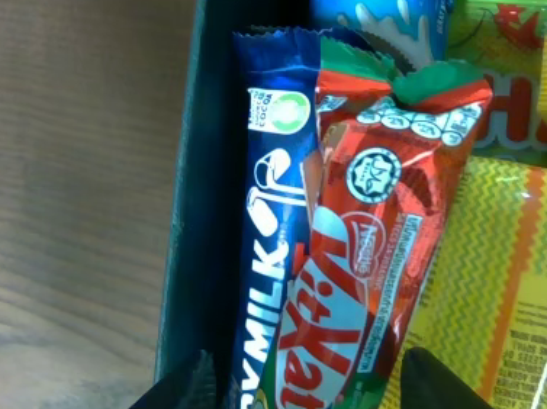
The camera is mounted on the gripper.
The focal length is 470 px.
Input: The yellow packet at 523,298 never gets reached by a sideways scan starting at the image centre if the scan goes which way, right or left?
Output: left
Input: To move the yellow packet at 523,298 closer to the middle of the picture, which way would it have to go, right or left?
Output: left
Input: Rotating the image by a half turn, which half holds the blue packet at 393,6, left or right?
Output: left
